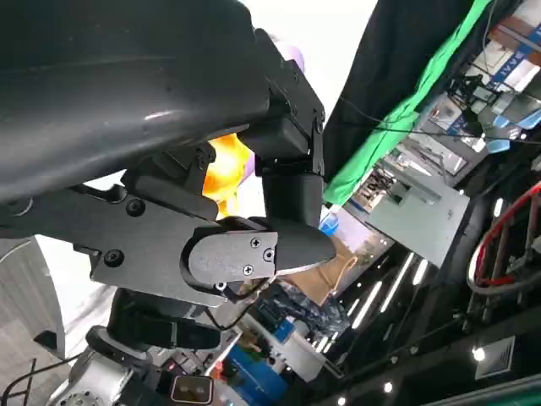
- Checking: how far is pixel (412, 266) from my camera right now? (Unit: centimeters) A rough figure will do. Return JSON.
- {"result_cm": 476}
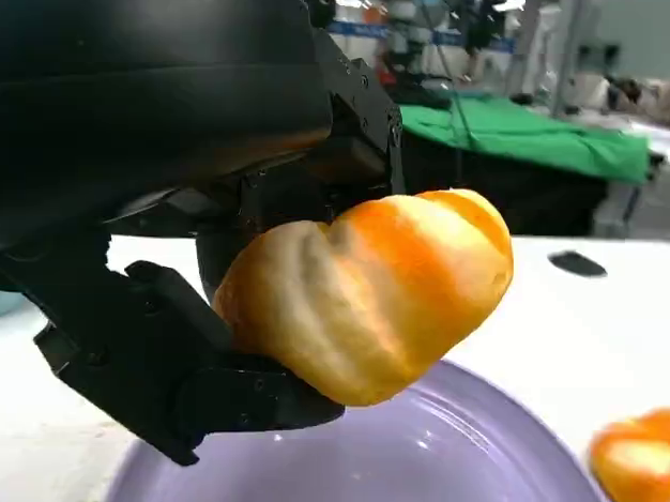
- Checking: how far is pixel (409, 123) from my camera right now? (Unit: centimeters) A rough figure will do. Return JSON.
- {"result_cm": 70}
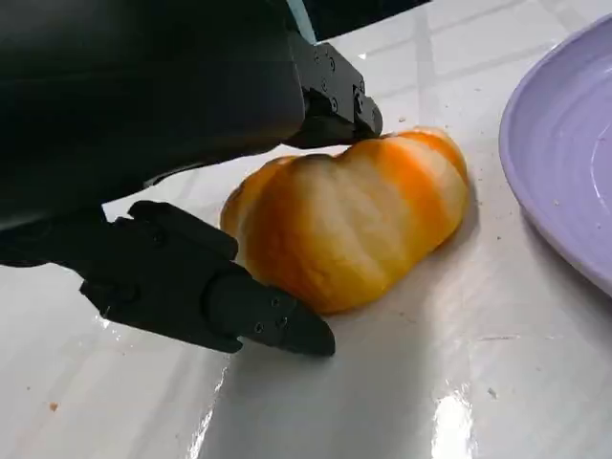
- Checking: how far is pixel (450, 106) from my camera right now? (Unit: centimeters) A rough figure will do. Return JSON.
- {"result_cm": 22}
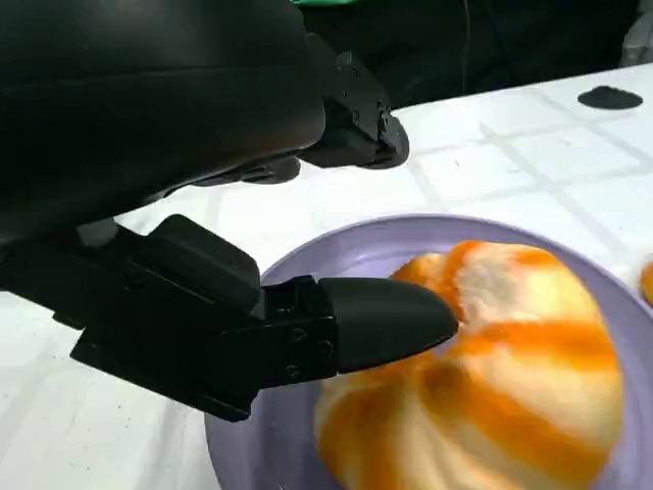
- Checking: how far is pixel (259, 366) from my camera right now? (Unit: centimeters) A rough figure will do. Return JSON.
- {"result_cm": 9}
